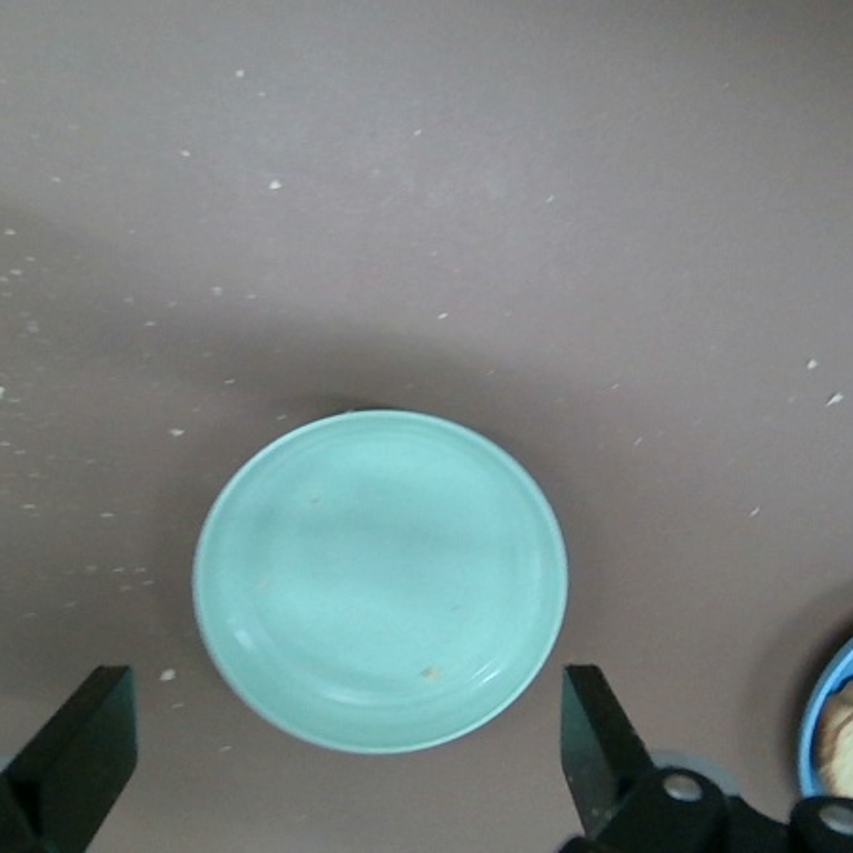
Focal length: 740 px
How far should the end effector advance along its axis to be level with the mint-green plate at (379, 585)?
25.1 centimeters
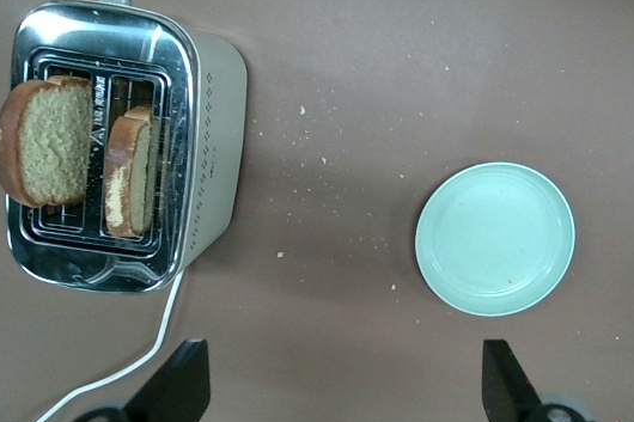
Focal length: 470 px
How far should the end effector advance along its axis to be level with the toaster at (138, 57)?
22.2 centimeters
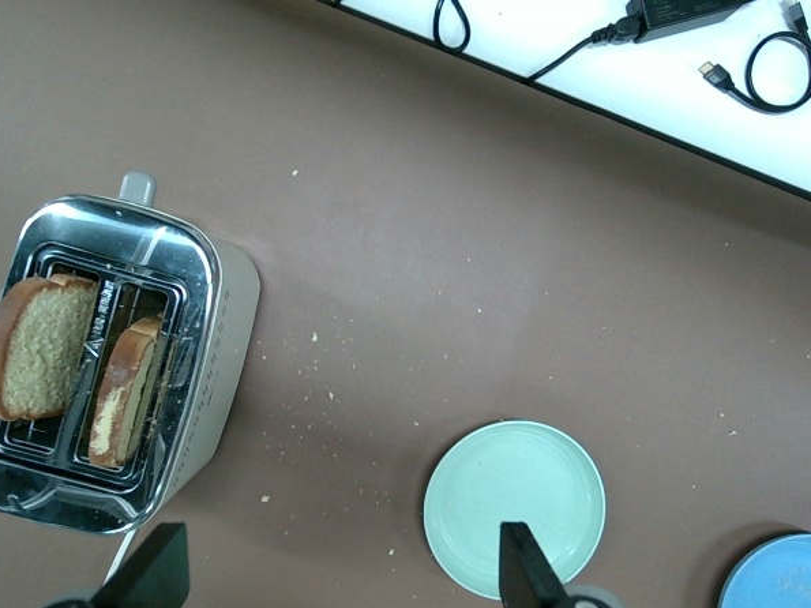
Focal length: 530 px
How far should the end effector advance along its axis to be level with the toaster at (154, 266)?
22.8 centimeters
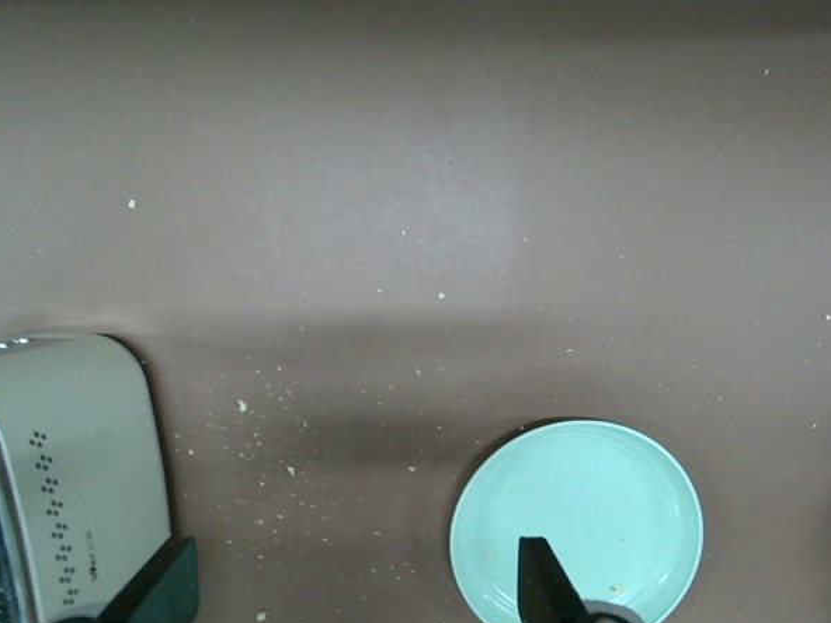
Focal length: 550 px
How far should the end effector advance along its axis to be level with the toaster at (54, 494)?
13.0 centimeters
